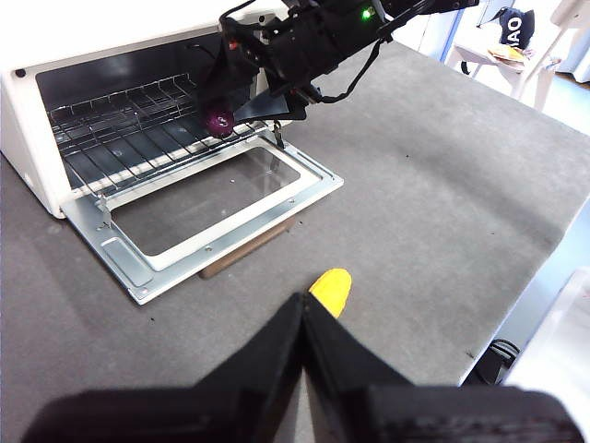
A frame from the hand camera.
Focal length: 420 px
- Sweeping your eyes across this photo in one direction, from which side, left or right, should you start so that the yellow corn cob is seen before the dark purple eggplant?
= right
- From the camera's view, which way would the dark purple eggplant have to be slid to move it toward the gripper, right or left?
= right
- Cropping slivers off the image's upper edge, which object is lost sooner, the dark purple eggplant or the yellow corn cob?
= the dark purple eggplant
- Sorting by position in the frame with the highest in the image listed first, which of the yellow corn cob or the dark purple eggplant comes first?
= the dark purple eggplant
